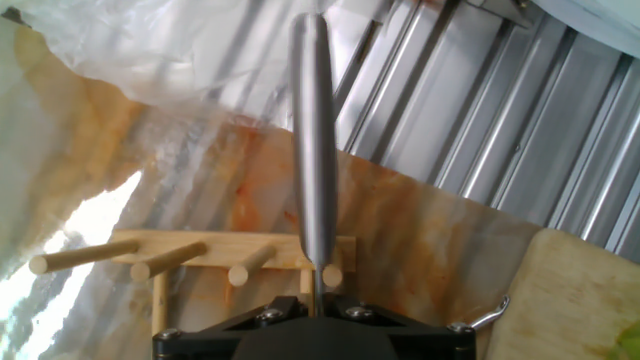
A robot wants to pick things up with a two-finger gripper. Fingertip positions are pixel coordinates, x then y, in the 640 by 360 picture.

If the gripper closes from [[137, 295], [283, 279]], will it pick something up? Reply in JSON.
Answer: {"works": true}

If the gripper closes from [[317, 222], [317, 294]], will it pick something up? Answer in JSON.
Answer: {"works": false, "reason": "misses"}

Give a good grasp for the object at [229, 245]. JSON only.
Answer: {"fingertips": [[137, 220], [202, 301]]}

